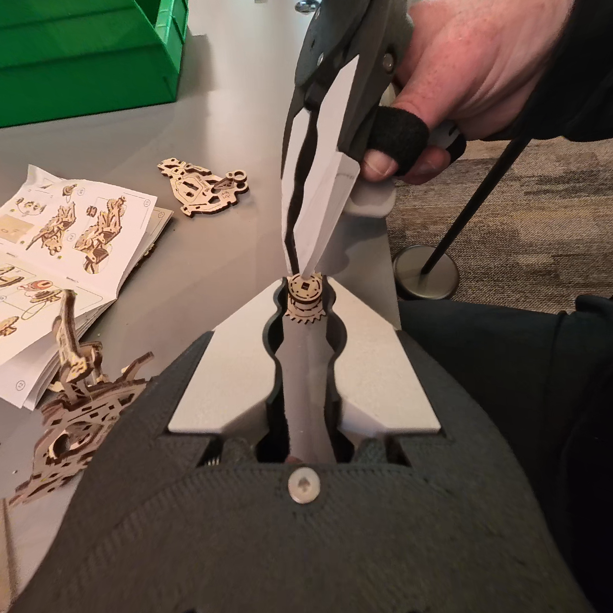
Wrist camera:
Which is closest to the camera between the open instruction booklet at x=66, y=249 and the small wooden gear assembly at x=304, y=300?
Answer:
the small wooden gear assembly
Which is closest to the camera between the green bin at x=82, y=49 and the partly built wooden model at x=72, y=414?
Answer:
the partly built wooden model
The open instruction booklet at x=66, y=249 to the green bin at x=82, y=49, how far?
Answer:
19.4 cm
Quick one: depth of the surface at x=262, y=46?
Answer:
32.6 cm
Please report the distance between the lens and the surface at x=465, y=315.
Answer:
24.5 cm
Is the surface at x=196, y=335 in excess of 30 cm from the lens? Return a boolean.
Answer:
false
